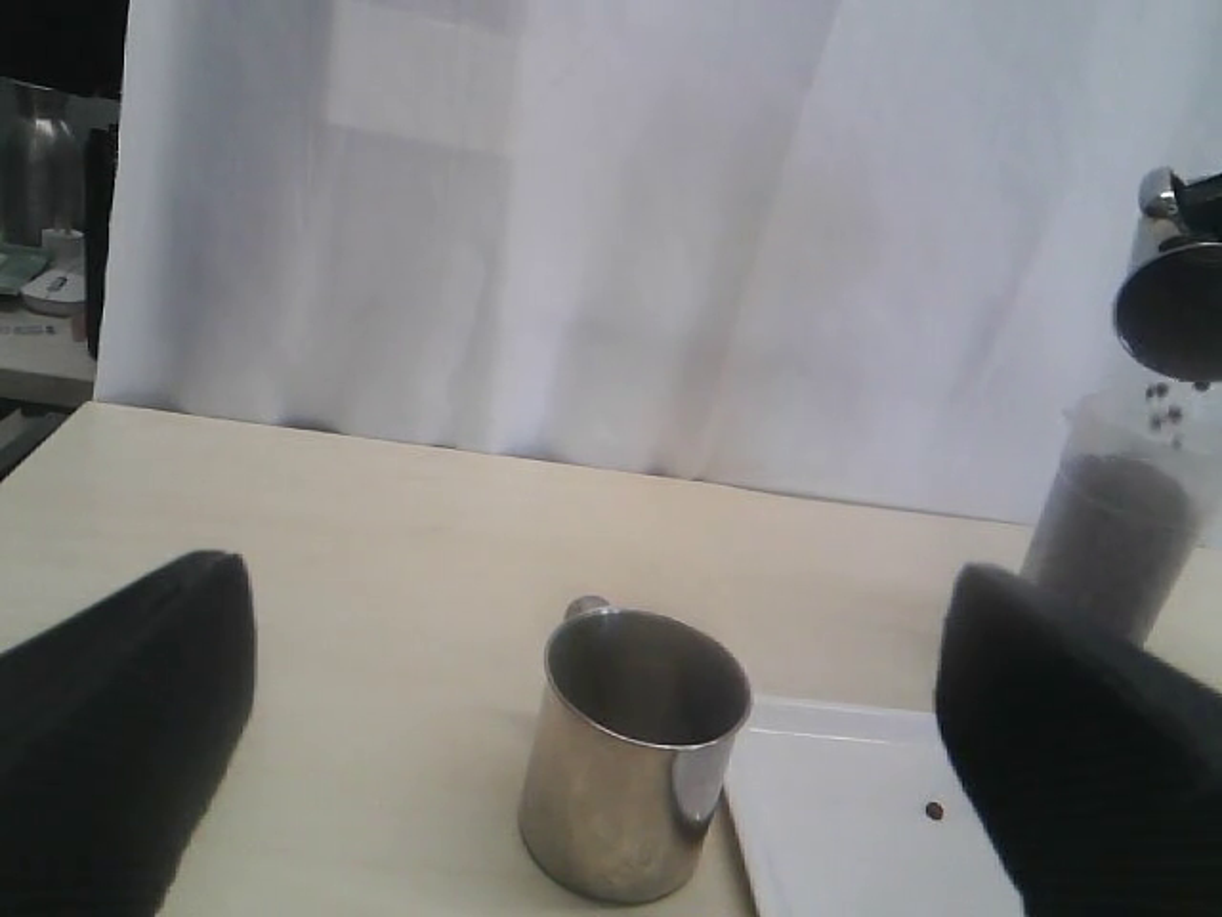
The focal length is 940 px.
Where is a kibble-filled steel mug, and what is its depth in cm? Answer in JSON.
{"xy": [646, 698], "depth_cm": 40.8}
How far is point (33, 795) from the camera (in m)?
0.077
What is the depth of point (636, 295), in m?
0.672
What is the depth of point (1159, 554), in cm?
49.8
